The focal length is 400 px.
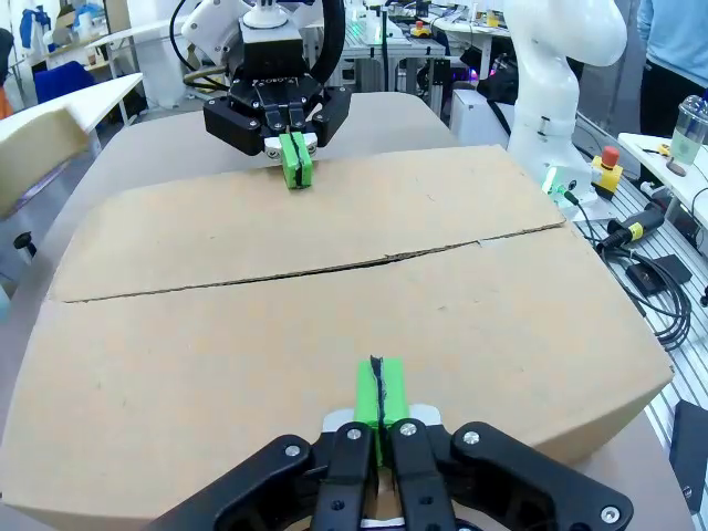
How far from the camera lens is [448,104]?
6.988 feet

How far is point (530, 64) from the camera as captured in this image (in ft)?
1.829

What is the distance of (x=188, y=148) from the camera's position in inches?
22.54

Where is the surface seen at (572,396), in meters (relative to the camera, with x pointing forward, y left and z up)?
(0.158, -0.101, -0.058)

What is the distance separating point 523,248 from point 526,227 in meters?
0.022

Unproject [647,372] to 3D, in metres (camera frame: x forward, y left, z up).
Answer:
(0.162, -0.153, -0.053)

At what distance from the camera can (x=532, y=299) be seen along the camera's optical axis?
201mm

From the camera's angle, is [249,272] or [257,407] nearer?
[257,407]

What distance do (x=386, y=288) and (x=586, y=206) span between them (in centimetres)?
65.3

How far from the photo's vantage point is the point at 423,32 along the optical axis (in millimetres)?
1971

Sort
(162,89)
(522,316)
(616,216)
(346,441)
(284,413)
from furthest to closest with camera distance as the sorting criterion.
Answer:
(162,89), (616,216), (522,316), (284,413), (346,441)

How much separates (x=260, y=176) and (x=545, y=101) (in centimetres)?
51.3

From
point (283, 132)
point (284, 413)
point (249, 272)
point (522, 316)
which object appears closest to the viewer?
point (284, 413)

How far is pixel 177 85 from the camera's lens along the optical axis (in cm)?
329.1

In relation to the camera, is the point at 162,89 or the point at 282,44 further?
the point at 162,89

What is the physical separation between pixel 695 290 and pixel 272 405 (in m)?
0.746

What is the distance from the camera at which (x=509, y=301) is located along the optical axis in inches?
7.91

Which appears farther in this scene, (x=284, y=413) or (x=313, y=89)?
(x=313, y=89)

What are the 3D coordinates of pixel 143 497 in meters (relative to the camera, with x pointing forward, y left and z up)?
(0.128, 0.084, -0.092)

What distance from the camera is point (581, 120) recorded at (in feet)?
9.995

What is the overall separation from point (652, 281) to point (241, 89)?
25.65 inches

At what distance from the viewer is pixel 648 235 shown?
63.9 cm

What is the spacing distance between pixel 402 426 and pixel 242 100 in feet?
0.917
